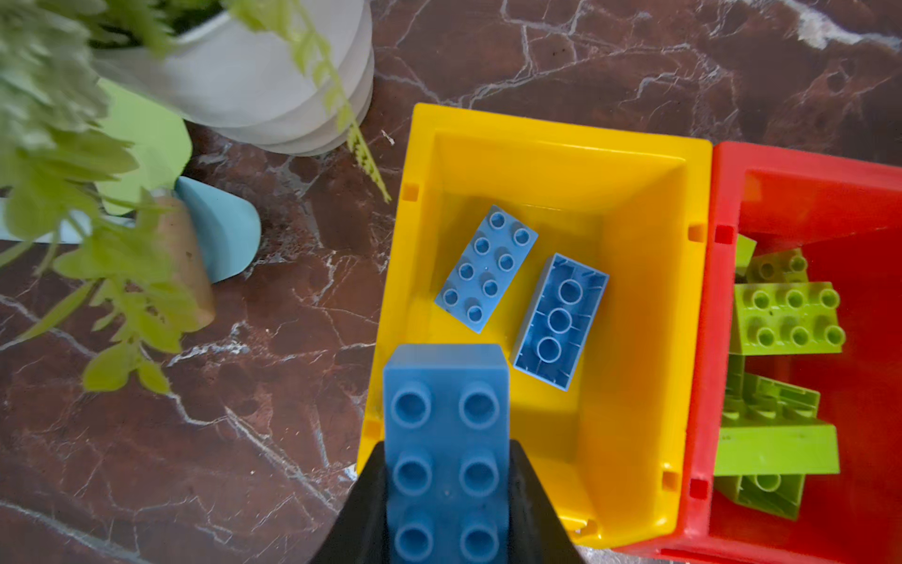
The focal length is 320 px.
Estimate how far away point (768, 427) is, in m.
0.136
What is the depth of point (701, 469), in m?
0.117
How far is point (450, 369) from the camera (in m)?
0.075
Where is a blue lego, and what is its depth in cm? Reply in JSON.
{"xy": [446, 384], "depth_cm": 7.5}
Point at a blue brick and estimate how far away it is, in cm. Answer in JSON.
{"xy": [477, 283], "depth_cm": 18.1}
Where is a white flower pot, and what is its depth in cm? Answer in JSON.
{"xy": [229, 79], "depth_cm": 11.2}
